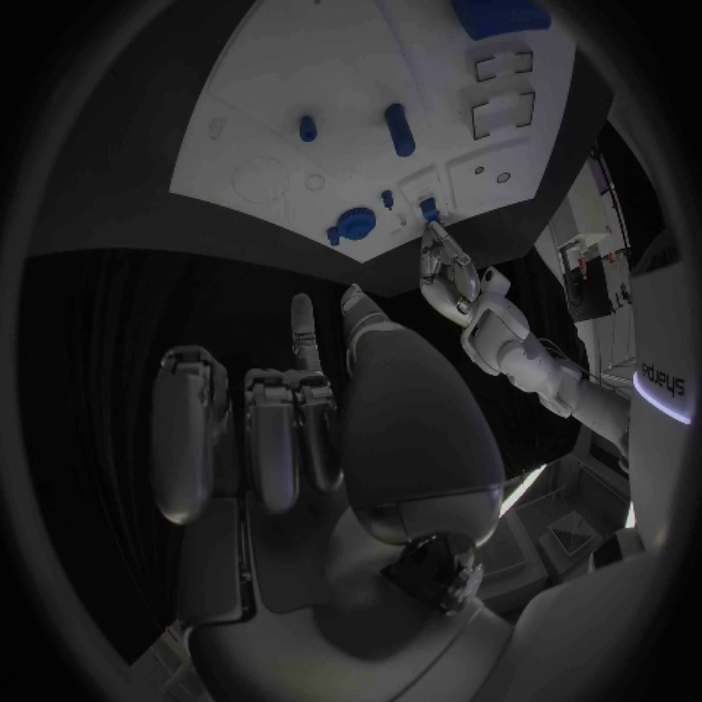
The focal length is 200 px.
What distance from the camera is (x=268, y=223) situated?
0.804ft

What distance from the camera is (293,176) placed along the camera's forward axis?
0.179 meters

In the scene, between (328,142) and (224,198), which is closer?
(328,142)

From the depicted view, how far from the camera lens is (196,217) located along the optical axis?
0.598 ft

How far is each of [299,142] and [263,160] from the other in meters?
0.044

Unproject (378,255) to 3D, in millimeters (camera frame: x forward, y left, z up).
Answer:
(419, -71, 172)

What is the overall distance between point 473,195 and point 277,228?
0.305m

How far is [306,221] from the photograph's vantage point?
0.265 meters

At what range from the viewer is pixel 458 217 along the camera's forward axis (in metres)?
0.294

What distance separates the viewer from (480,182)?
199mm

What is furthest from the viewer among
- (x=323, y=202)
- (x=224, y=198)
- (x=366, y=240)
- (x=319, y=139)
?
(x=366, y=240)

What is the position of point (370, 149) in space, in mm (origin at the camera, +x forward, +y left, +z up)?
(150, -23, 154)

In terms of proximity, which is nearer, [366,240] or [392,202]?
[392,202]

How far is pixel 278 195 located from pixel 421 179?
0.178 meters

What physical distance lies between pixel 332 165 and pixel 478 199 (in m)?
0.244

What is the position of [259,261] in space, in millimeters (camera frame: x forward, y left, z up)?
(338, 164, 136)

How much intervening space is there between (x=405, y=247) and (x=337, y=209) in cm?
21.1

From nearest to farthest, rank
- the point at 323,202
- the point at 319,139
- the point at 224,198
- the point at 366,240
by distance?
the point at 319,139 < the point at 224,198 < the point at 323,202 < the point at 366,240

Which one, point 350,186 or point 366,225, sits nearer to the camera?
point 350,186

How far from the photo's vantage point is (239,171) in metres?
0.150

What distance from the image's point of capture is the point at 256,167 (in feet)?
0.503

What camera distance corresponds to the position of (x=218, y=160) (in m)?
0.129

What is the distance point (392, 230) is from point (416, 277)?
0.332 m
